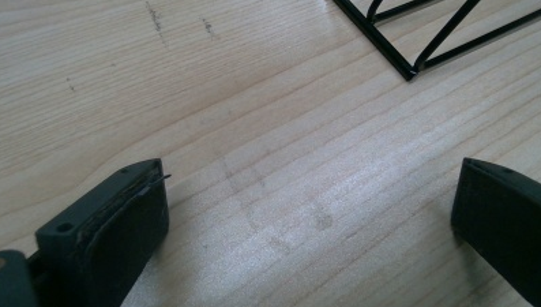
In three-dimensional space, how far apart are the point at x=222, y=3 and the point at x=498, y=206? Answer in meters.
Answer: 0.141 m
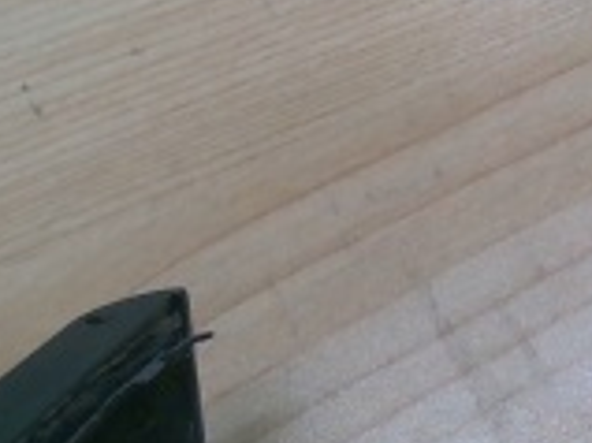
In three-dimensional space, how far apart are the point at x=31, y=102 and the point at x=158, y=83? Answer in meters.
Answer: 0.022 m
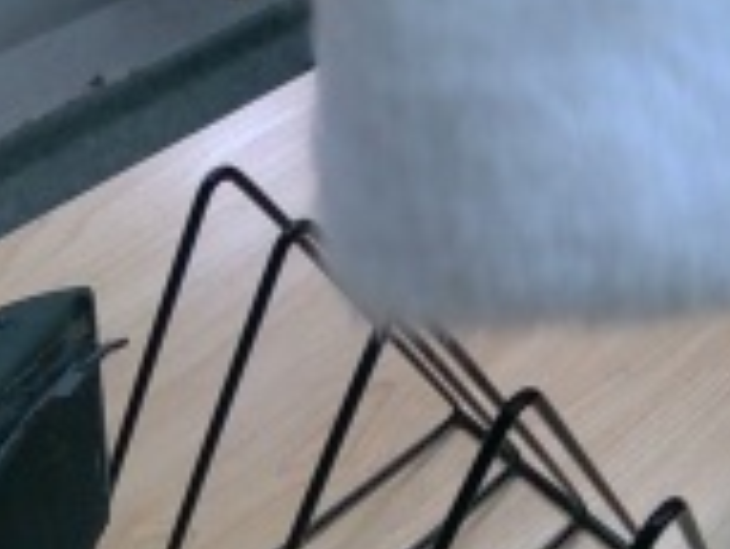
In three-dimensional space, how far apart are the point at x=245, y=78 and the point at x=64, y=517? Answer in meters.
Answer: 1.578 m
